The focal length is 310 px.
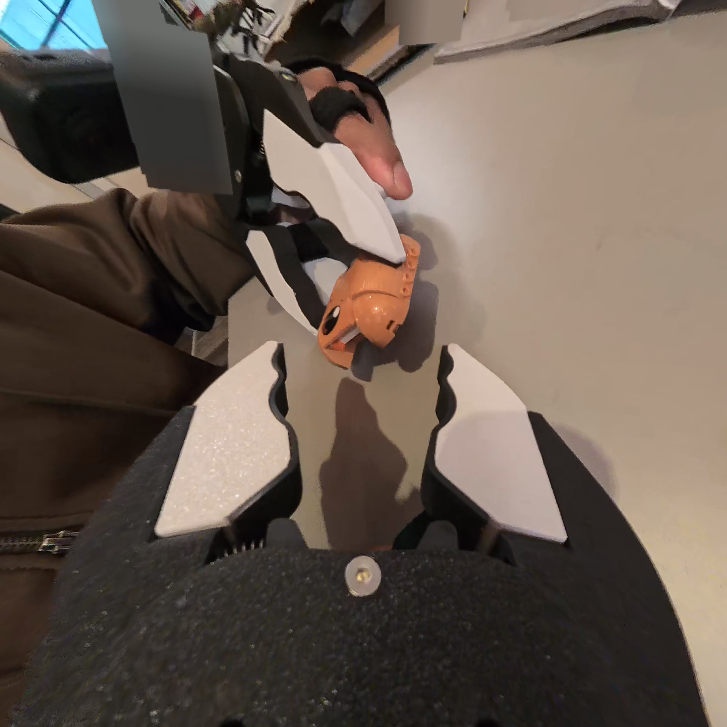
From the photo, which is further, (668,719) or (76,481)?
(76,481)

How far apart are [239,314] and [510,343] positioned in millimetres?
277

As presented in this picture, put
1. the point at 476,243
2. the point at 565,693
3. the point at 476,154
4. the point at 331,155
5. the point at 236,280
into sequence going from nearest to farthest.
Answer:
the point at 565,693 → the point at 331,155 → the point at 476,243 → the point at 476,154 → the point at 236,280

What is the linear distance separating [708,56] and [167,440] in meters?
0.29

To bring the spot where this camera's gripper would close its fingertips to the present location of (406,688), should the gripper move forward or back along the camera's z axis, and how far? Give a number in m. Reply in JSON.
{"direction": "back", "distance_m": 0.105}

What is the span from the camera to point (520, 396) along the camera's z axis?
0.14 metres

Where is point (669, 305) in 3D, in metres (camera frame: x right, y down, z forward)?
(0.121, -0.023, 0.121)

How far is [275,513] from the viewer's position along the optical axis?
71mm

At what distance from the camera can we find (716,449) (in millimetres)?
99

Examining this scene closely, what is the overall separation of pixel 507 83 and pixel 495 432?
279 mm

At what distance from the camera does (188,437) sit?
7.9cm

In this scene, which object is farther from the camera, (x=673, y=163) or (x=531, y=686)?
(x=673, y=163)

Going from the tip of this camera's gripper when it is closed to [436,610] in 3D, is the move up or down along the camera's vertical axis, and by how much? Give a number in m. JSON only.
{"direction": "down", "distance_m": 0.046}

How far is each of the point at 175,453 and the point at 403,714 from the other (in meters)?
0.07

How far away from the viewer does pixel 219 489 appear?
0.07 m

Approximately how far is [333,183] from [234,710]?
5.72 inches

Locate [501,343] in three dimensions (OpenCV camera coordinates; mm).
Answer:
(70, -10, 153)

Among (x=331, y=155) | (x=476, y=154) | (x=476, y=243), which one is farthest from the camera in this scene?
(x=476, y=154)

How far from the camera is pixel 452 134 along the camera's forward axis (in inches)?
9.48

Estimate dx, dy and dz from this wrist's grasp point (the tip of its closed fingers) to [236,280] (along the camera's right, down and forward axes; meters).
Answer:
(-0.144, -0.086, 0.202)

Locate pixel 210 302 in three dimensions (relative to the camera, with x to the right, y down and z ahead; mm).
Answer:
(-184, -74, 368)

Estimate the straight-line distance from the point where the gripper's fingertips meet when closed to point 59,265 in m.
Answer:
0.32

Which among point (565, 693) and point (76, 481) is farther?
point (76, 481)

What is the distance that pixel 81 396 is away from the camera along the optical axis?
22.8 cm

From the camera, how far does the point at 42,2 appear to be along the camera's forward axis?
3.73m

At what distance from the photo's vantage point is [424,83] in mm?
296

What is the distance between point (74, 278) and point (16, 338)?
9.0 cm
